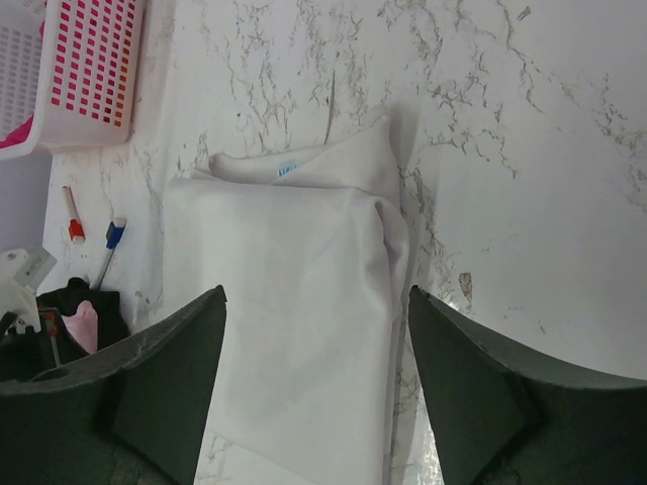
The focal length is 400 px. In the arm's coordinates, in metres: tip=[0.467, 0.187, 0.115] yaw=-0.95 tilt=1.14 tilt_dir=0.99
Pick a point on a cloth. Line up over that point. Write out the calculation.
Cloth: at (299, 231)
Going straight down, the gripper lands at: (425, 299)
Gap right in the image ≈ -0.073 m
Gap up in the image ≈ 0.045 m
Image right, in the arm's axes = (cos(yaw), sin(yaw)) = (cos(-0.95), sin(-0.95)) = (0.582, -0.813)
Image up, in the arm's axes = (-sin(yaw), cos(yaw)) = (0.813, 0.582)
Move = gap right · image right + gap up · image up = -0.073 · (0.582, -0.813) + 0.045 · (0.813, 0.582) = (-0.006, 0.086) m
New position = tip + move = (0.467, 0.187) + (-0.006, 0.086) = (0.461, 0.273) m
Distance to move = √((-0.006)² + 0.086²) = 0.086 m
Lined up to begin with (within 0.02 m)? 0.086 ≥ 0.02, so no
